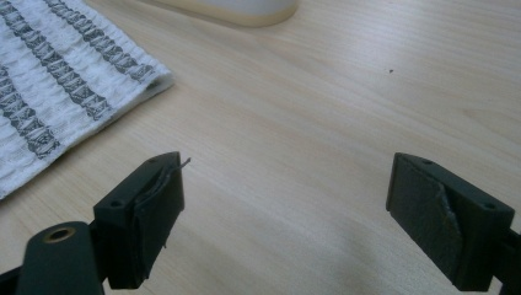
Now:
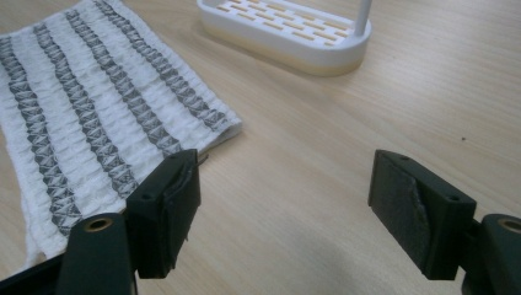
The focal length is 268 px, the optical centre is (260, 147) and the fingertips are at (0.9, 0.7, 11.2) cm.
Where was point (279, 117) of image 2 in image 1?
[213, 67]
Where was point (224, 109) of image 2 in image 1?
[153, 63]
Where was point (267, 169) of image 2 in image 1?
[199, 116]
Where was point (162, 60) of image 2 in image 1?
[86, 22]
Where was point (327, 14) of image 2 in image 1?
out of view
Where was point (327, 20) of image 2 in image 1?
out of view
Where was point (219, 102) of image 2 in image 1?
[148, 58]
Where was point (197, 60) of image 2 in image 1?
[125, 22]
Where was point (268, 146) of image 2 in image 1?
[202, 96]
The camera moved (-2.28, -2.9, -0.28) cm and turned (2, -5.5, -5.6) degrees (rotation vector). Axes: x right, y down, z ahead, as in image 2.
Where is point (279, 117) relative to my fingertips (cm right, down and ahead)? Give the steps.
Match in image 1: (213, 67)
Lens distortion: small
Corrected for the turn = (213, 67) rotated by (-2, 5.5, 5.6) degrees = (247, 75)
Parallax in y = 75 - 117 = -42 px
Pixels from centre = 75 - 147 = -72 px
Depth = (focal length * move down - pixels from centre * move ahead) / parallax = (268 * (-2.9) - (-72) * (-0.28)) / (-42) = (-777.2 - 20.16) / (-42) = -797.36 / (-42) = 19.0 cm
Right of the camera = (x - centre x) * depth / focal length = (279 - 260) * 19.0 / 268 = 1.3 cm
Down from the camera = (y - centre y) * depth / focal length = (117 - 147) * 19.0 / 268 = -2.1 cm
From the fingertips = (right, down, depth) - fingertips = (1.3, -2.1, 19.0) - (0.9, 0.7, 11.2) = (0.4, -2.8, 7.8) cm
Is that point where the fingertips would close? no
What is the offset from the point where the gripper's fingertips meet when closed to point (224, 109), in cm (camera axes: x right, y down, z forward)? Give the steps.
Match in image 1: (153, 63)
Lens distortion: small
Corrected for the turn = (153, 63) rotated by (-2, 5.5, 5.6) degrees = (191, 67)
Parallax in y = 67 - 109 = -42 px
Pixels from centre = 67 - 147 = -80 px
Depth = (focal length * move down - pixels from centre * move ahead) / parallax = (268 * (-2.9) - (-80) * (-0.28)) / (-42) = (-777.2 - 22.4) / (-42) = -799.6 / (-42) = 19.0 cm
Right of the camera = (x - centre x) * depth / focal length = (224 - 260) * 19.0 / 268 = -2.6 cm
Down from the camera = (y - centre y) * depth / focal length = (109 - 147) * 19.0 / 268 = -2.7 cm
From the fingertips = (right, down, depth) - fingertips = (-2.6, -2.7, 19.0) - (0.9, 0.7, 11.2) = (-3.5, -3.4, 7.8) cm
Is that point where the fingertips would close? no
